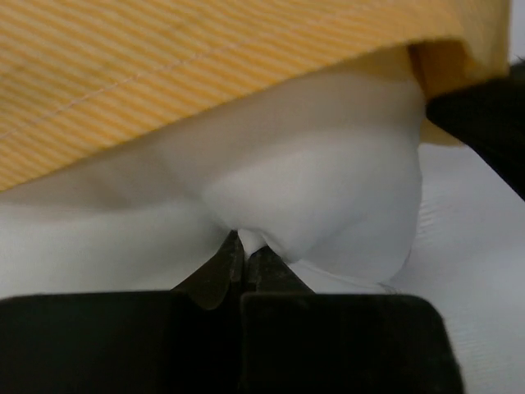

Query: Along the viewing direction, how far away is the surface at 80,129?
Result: 77 mm
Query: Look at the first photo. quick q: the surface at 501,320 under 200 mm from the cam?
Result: no
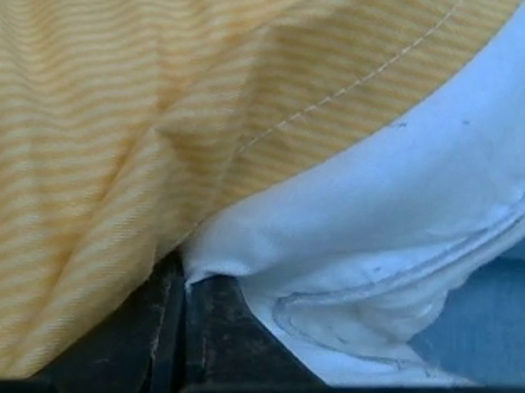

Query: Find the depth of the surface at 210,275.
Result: 129 mm
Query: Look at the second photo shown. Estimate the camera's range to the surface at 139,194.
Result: 114 mm
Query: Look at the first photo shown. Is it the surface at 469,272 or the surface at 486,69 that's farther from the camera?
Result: the surface at 469,272
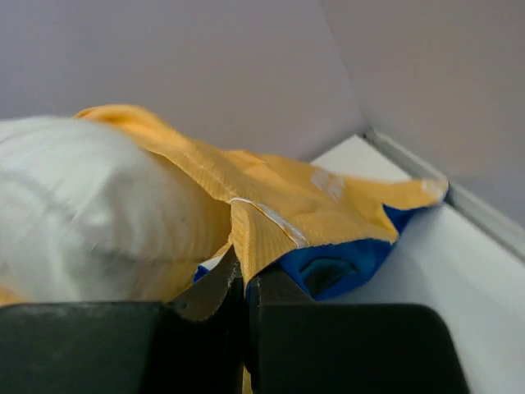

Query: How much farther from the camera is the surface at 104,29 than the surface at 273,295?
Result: 541 mm
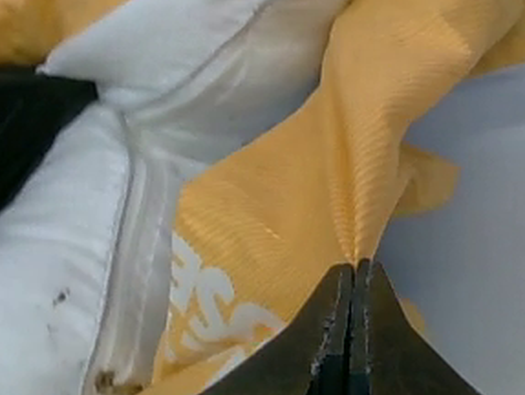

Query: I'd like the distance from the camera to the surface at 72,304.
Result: 306 mm
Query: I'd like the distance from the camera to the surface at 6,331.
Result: 303 mm
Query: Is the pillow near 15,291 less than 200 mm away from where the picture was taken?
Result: no
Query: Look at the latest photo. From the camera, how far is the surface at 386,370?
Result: 91 mm
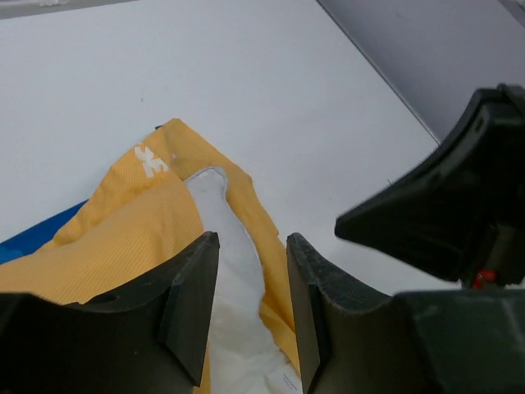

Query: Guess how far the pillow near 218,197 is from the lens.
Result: 279 mm
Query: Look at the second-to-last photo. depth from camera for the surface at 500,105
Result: 430 mm
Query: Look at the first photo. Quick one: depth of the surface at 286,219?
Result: 125 mm
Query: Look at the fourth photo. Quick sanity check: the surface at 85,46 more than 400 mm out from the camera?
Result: no
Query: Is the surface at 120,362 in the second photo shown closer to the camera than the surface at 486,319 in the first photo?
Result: yes
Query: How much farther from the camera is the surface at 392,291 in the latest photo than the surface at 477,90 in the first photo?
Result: 321 mm
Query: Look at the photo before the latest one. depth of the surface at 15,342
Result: 301 mm
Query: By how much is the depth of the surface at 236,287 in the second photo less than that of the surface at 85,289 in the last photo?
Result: 79 mm
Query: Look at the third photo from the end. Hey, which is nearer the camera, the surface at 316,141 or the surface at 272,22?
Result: the surface at 272,22
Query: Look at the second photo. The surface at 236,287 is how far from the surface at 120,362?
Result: 41 mm
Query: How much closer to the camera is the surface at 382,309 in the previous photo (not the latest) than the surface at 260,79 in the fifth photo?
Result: 421 mm
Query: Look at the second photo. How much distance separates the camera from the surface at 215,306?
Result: 111 mm
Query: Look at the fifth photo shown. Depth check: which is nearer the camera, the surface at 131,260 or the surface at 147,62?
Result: the surface at 131,260
